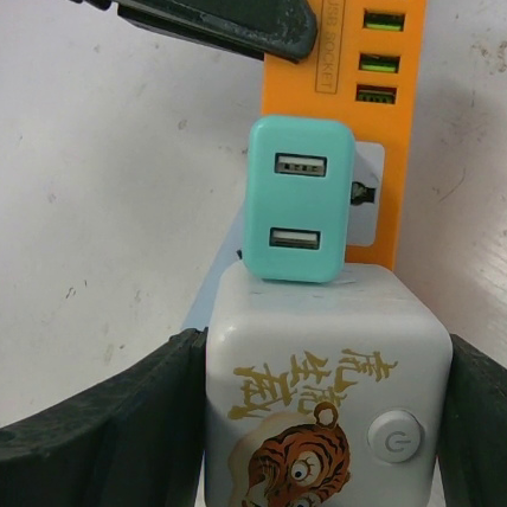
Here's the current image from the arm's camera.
Q1. Moving at the same steady speed straight from the camera, which could the gripper reach last, the white adapter or the orange socket strip?
A1. The orange socket strip.

Q2. Suppose a cable pulls the white adapter and the orange socket strip toward the lens at the same speed. Does the white adapter arrive first?
A2. Yes.

